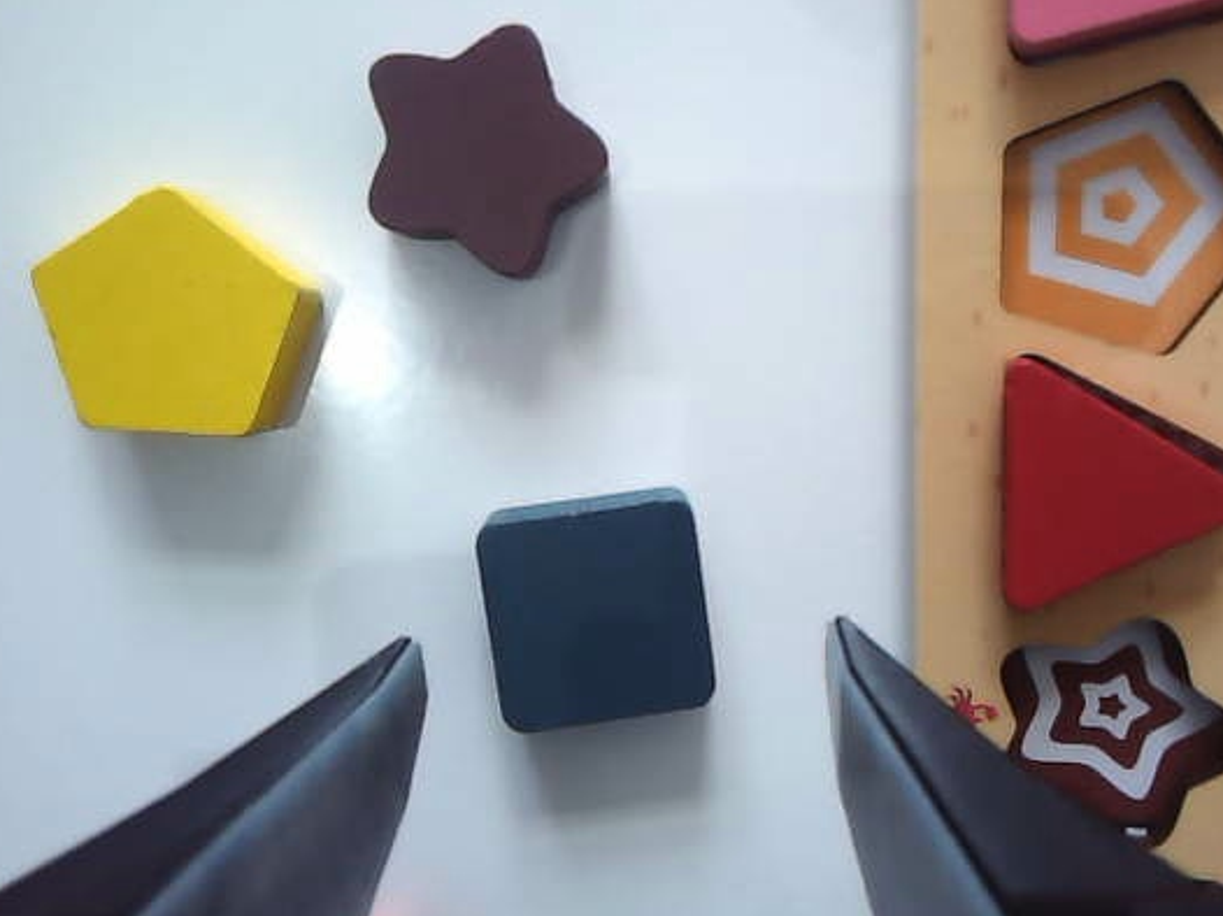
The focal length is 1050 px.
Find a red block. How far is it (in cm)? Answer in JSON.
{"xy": [1107, 484], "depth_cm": 15.8}
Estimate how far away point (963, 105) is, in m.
0.16
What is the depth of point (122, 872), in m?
0.07
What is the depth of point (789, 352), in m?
0.17
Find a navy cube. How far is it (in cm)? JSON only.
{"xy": [591, 580], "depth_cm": 16.2}
